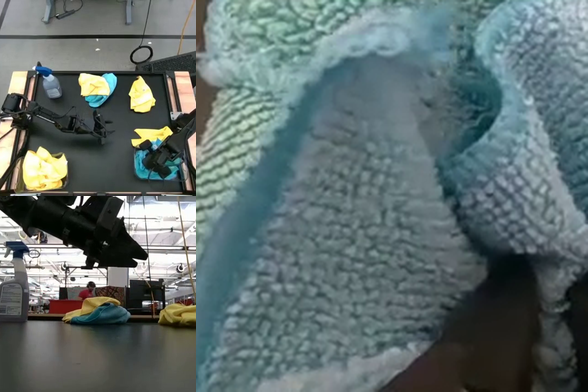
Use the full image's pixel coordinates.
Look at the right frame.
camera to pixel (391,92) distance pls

8.4 centimeters

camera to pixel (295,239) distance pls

8.6 centimeters

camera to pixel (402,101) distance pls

8.5 centimeters

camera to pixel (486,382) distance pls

6.0 centimeters

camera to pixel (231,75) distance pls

10.6 centimeters

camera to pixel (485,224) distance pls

9.1 centimeters

